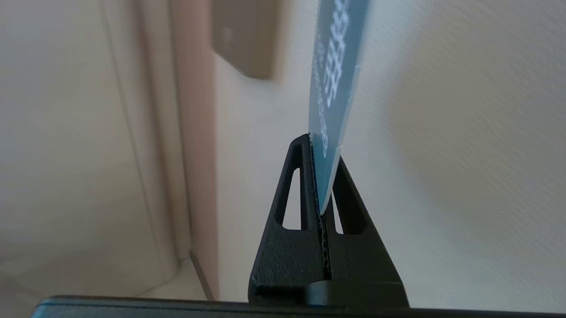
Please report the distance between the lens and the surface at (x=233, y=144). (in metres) about 0.295 metres
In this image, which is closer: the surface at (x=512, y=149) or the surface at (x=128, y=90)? the surface at (x=512, y=149)
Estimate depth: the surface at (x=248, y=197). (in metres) about 0.295 metres
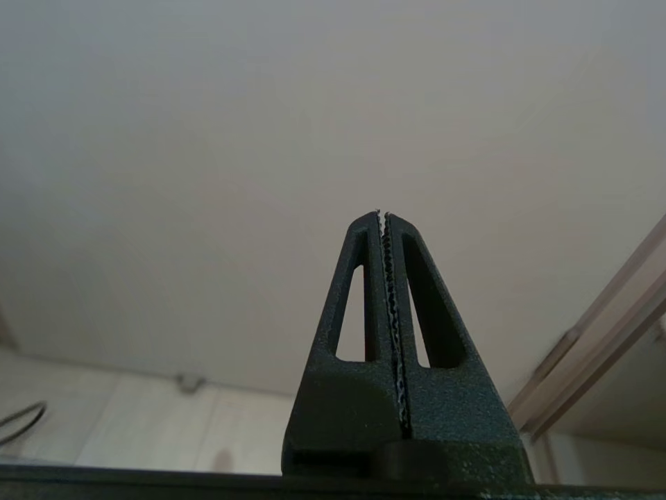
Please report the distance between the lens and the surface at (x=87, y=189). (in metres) about 0.571 metres
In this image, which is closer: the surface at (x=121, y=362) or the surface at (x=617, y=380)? the surface at (x=617, y=380)
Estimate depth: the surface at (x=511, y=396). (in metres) about 0.788 metres
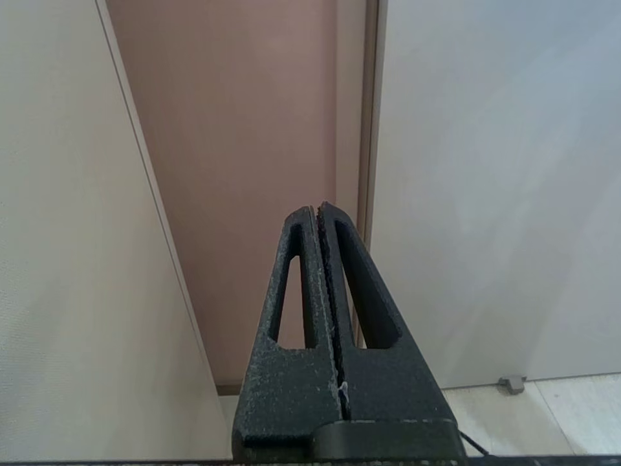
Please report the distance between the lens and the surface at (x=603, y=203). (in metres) about 0.633 metres
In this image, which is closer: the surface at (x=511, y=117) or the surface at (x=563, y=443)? the surface at (x=511, y=117)
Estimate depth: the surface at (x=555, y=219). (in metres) about 0.644 metres
